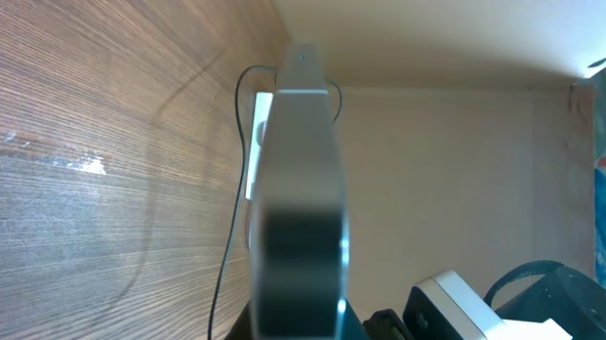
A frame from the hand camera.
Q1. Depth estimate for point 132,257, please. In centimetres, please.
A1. 33.4

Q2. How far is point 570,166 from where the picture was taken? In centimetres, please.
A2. 87.9

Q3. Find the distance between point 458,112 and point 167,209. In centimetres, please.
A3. 87.2

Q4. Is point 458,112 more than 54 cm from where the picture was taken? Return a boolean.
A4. True

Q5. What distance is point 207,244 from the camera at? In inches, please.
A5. 19.1

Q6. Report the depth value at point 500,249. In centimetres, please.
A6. 88.6

